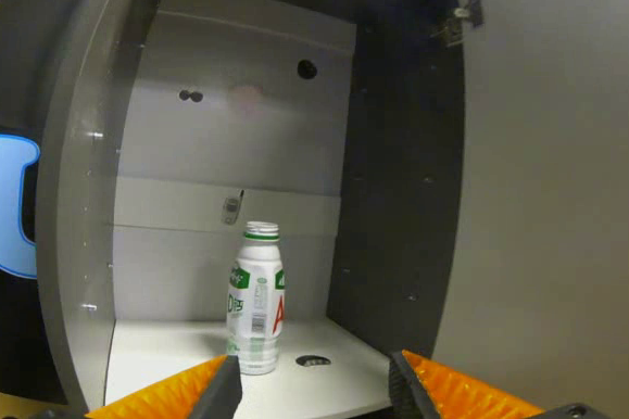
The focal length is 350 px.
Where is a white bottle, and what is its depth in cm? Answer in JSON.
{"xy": [255, 301], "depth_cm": 36.7}
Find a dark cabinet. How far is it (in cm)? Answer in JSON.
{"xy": [87, 155], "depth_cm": 23.4}
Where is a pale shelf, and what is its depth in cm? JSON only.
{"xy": [294, 392], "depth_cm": 32.9}
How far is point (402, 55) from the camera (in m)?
0.45
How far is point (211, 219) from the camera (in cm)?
49.7
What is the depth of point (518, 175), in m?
0.28
